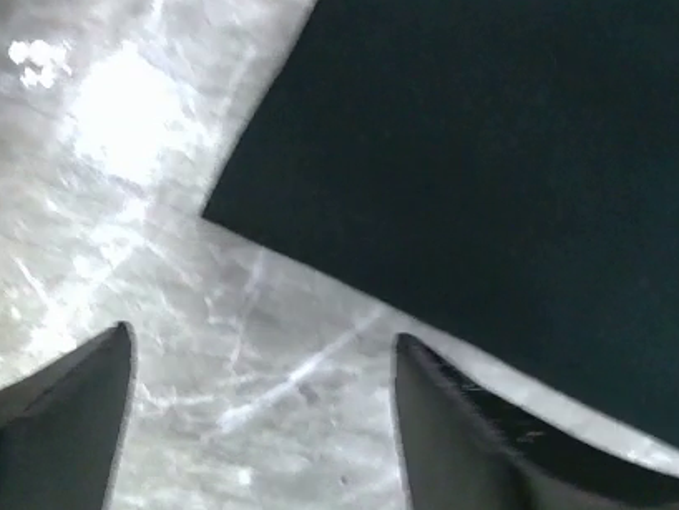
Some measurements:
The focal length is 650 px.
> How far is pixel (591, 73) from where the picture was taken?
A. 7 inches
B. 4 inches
A.
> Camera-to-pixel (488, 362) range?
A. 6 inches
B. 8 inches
B.
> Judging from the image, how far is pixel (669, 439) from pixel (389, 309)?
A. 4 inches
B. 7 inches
A.
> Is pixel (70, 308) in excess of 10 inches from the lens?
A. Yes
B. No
B.
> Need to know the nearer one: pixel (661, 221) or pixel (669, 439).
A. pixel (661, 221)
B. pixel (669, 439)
A.
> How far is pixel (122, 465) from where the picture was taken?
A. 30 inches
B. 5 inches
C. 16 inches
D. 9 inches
D.
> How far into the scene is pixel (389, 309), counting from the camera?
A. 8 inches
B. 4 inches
A.
